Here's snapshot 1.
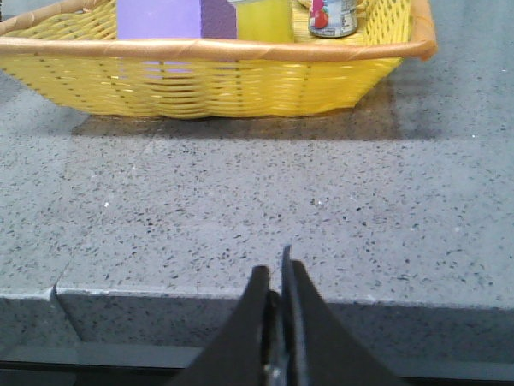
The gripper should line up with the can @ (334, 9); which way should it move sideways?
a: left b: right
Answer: b
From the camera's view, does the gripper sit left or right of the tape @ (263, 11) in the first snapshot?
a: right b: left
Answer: a
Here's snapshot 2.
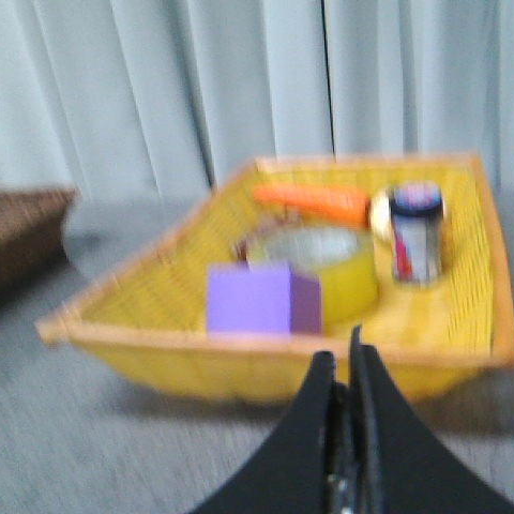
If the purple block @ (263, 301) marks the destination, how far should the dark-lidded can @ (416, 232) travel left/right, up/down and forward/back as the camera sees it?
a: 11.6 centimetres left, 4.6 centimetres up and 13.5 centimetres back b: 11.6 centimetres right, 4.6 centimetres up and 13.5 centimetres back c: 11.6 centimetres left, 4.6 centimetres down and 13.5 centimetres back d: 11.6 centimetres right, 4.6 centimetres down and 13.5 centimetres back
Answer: c
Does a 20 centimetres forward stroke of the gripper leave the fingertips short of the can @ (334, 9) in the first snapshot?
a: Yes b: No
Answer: a
